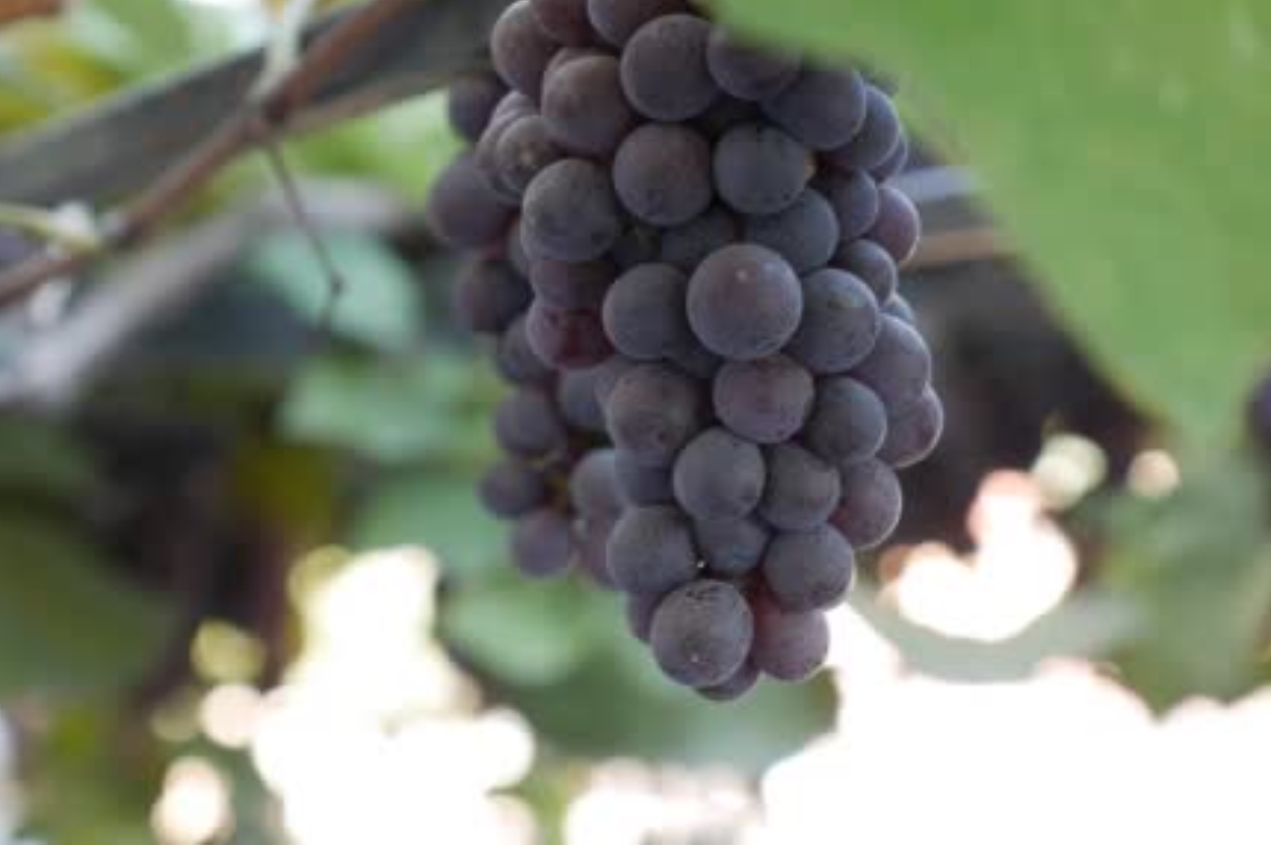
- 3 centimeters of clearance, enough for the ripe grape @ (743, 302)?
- yes
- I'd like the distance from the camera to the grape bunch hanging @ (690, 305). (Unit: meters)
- 0.399 meters
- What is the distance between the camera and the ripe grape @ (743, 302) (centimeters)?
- 39.5 centimeters
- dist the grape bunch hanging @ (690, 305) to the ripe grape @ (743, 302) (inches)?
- 0.3 inches
